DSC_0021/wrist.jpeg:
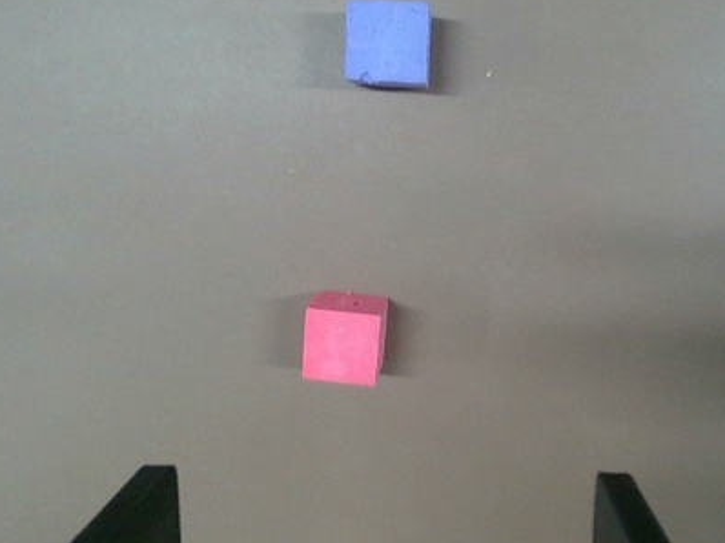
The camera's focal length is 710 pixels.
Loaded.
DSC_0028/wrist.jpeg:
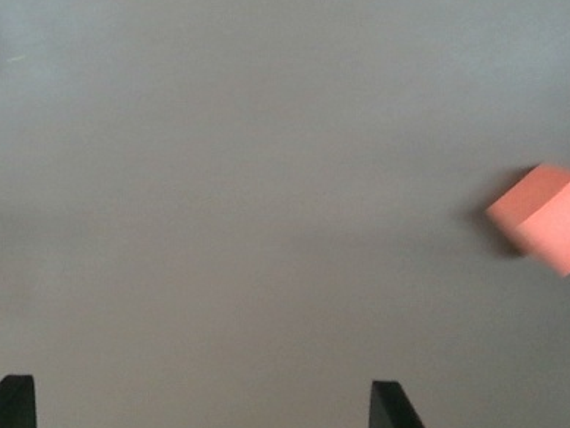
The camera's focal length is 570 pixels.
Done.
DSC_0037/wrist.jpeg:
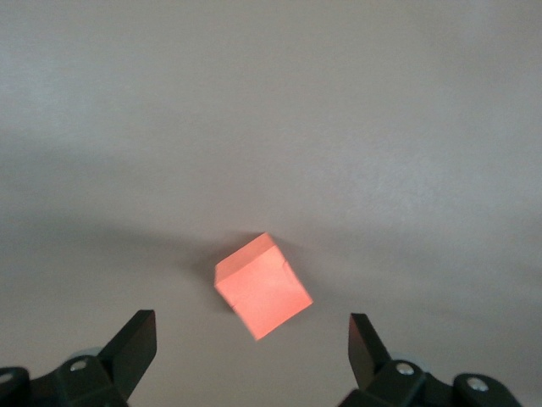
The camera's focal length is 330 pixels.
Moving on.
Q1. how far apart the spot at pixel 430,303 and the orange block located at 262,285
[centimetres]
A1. approximately 20.8 cm

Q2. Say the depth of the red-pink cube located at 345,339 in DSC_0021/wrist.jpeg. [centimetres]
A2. approximately 56.4 cm

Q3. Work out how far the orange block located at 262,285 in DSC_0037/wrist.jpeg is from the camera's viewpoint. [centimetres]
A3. approximately 27.1 cm

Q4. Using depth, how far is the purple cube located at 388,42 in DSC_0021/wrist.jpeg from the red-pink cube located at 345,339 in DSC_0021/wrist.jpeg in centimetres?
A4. approximately 23.0 cm

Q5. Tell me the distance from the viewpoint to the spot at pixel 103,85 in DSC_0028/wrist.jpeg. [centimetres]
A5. approximately 47.9 cm

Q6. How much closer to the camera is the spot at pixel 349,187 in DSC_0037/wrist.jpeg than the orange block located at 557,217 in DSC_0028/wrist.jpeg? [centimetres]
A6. 14.4 cm

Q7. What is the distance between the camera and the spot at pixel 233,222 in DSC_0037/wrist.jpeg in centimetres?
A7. approximately 32.0 cm

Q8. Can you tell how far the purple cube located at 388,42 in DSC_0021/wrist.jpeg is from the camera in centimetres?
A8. approximately 51.4 cm

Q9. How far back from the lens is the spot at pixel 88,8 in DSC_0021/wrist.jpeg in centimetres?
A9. approximately 59.6 cm

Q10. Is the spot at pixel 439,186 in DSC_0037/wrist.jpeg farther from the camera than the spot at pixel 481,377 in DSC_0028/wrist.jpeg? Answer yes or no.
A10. no

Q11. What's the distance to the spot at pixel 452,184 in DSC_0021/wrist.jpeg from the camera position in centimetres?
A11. approximately 58.7 cm

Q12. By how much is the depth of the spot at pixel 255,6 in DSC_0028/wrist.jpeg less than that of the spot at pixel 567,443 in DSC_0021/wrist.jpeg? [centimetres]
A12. 14.5 cm

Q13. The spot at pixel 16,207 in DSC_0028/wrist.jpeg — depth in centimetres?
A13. approximately 49.8 cm

